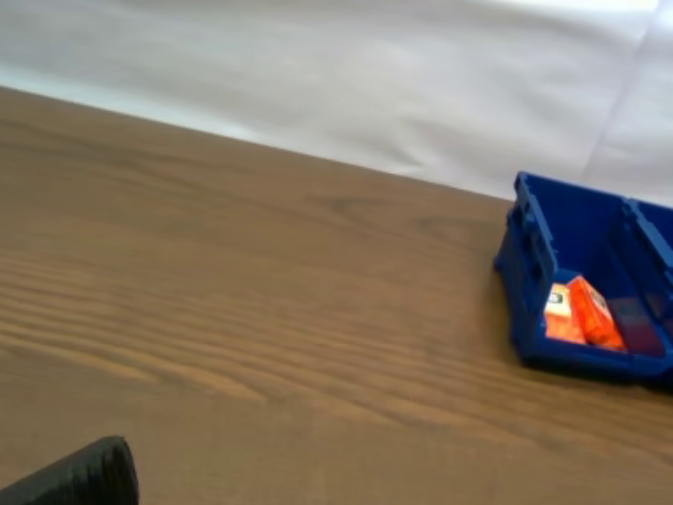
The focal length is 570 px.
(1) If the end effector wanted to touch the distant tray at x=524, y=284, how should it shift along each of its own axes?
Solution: 0.072 meters right, 0.118 meters down, 0.292 meters forward.
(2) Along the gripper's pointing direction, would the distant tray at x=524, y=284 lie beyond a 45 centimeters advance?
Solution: No.
